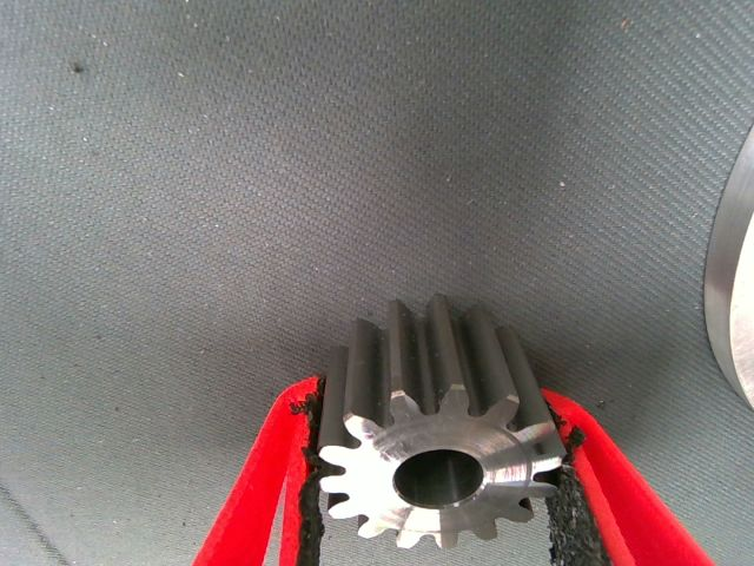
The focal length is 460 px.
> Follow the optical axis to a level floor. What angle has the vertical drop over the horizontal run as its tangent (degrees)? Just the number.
59
